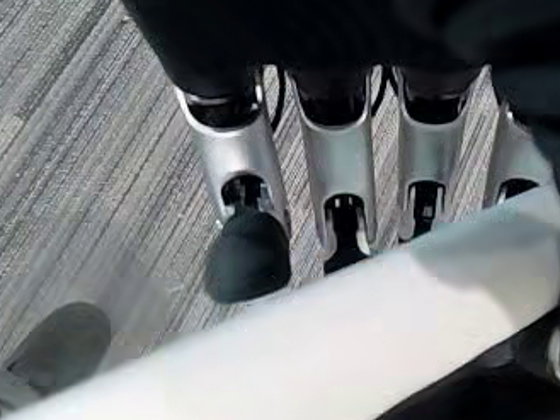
depth to the point at (417, 376)	75 mm
the point at (114, 46) depth value	670 mm
the point at (247, 397) depth value	67 mm
camera distance the point at (177, 238) minus the point at (154, 4)	565 mm
the point at (538, 147)–the point at (247, 397) distance	49 mm
the point at (538, 147) or the point at (165, 289) in front	the point at (538, 147)
Euclidean the point at (177, 238)–the point at (114, 46)	221 mm
